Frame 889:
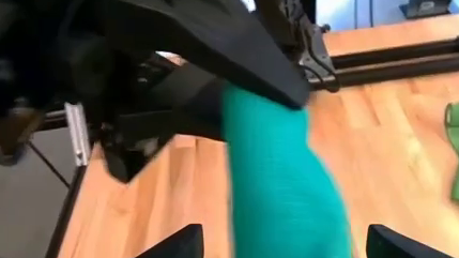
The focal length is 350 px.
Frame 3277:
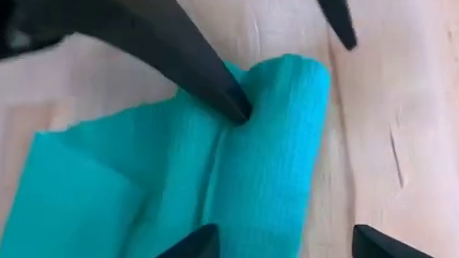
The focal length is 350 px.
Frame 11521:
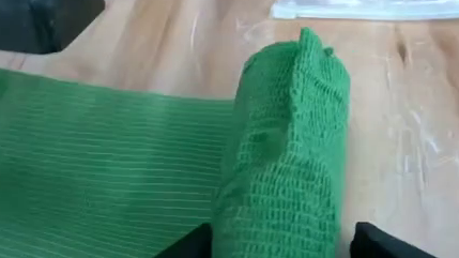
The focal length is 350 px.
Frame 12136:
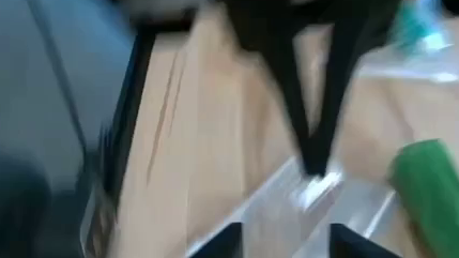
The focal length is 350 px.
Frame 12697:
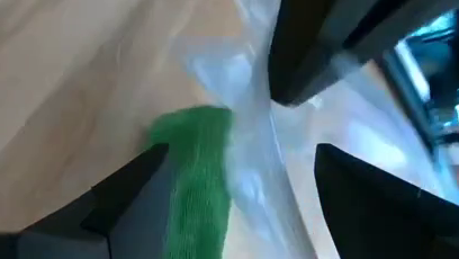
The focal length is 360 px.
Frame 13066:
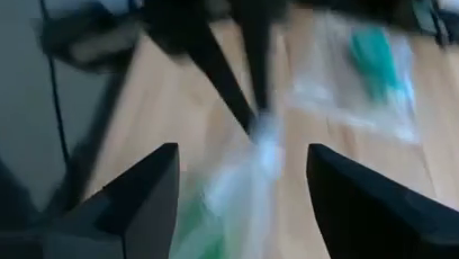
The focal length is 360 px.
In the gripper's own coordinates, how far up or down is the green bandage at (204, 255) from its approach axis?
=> Down by 182 millimeters.
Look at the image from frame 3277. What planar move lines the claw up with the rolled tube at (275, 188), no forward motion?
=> Left by 3 millimeters / up by 6 millimeters.
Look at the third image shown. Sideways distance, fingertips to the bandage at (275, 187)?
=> Left by 5 millimeters.
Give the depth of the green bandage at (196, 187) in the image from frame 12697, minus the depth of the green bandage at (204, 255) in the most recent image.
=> -132 millimeters.
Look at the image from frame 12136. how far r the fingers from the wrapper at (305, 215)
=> 175 millimeters.
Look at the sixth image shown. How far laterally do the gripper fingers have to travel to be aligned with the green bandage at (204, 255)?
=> Left by 17 millimeters.
